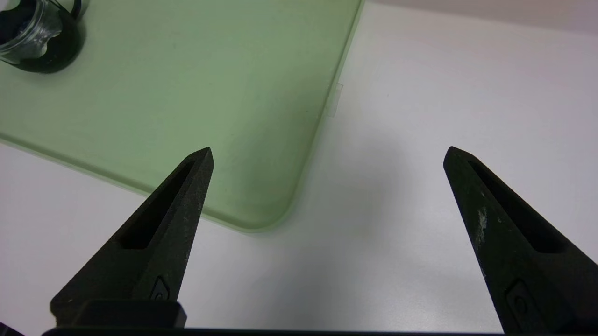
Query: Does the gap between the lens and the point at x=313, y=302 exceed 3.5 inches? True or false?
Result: True.
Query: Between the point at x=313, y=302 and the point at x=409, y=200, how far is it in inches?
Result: 4.1 inches.
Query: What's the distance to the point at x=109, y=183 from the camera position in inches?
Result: 10.7 inches.
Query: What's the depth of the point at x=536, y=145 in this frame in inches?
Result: 8.7 inches.
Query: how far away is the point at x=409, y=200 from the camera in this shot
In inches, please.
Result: 8.9 inches.
